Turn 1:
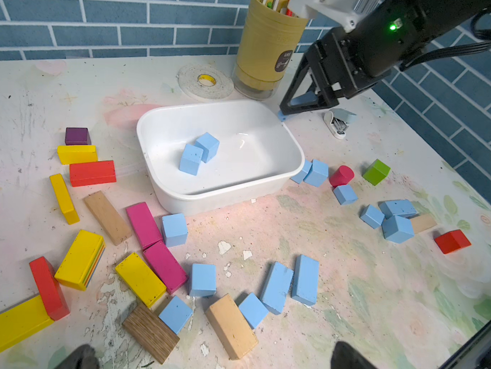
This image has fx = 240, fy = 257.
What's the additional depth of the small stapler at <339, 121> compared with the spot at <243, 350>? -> approximately 13.4 inches
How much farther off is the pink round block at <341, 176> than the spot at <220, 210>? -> approximately 3.7 inches
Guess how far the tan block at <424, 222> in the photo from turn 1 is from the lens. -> approximately 19.3 inches
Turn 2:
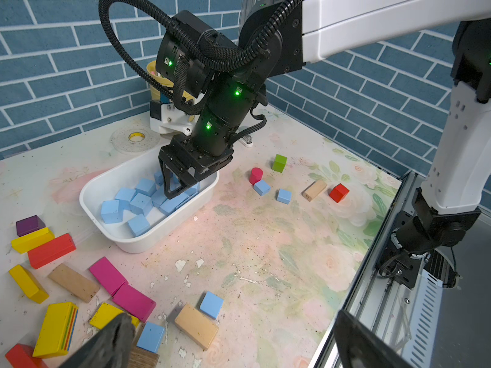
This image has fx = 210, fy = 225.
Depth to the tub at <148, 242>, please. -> approximately 13.4 inches
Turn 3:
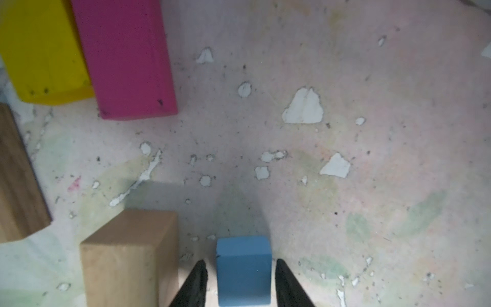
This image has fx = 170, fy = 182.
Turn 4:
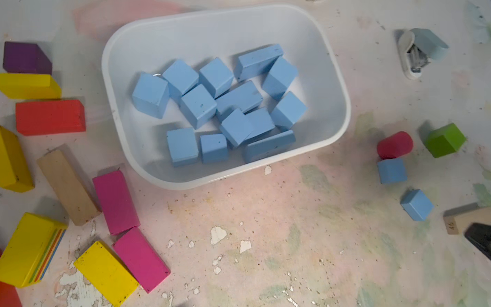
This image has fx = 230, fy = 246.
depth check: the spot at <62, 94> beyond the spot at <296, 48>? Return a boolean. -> false
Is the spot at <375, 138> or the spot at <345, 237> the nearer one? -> the spot at <345, 237>
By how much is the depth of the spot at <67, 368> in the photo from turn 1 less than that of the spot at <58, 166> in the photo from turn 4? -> 6.5 inches
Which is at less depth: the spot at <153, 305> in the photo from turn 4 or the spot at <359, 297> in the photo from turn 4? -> the spot at <153, 305> in the photo from turn 4
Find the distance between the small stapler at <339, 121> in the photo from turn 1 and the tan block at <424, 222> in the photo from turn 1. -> approximately 9.7 inches
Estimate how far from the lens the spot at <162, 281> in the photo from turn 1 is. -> approximately 10.7 inches
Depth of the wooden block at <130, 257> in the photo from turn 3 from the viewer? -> approximately 2.7 inches
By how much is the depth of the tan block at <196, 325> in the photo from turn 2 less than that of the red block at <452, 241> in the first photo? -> 7.3 inches
